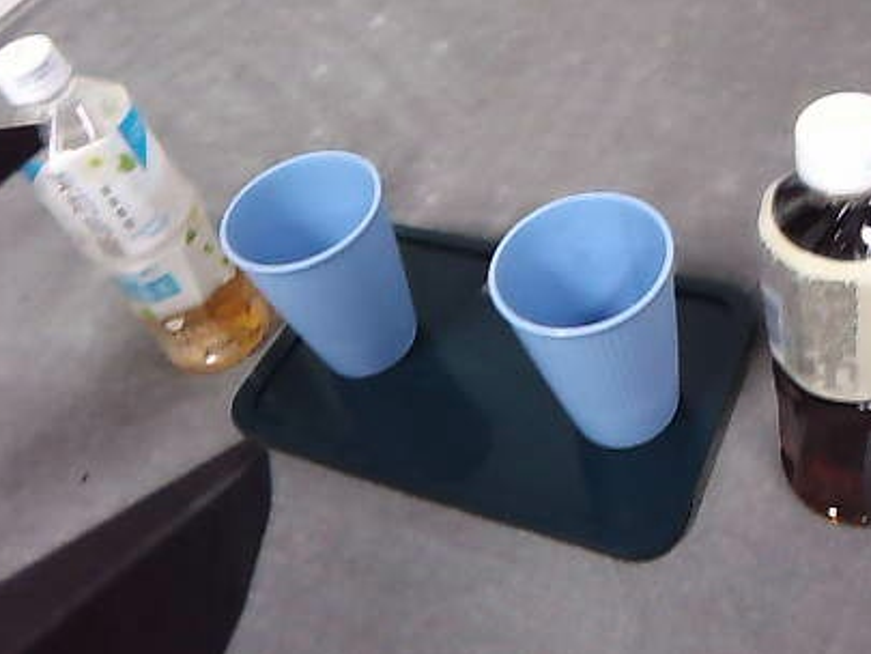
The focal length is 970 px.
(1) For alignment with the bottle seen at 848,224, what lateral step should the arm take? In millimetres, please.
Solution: Right: 90 millimetres.
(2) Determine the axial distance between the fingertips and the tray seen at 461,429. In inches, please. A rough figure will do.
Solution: 13 inches.
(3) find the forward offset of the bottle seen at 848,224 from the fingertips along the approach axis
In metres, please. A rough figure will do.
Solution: 0.19 metres.
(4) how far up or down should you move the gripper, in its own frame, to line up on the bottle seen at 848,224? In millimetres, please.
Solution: Down: 39 millimetres.
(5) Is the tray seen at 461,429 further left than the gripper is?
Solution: Yes.
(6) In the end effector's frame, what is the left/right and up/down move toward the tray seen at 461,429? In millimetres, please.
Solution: Left: 55 millimetres, down: 202 millimetres.
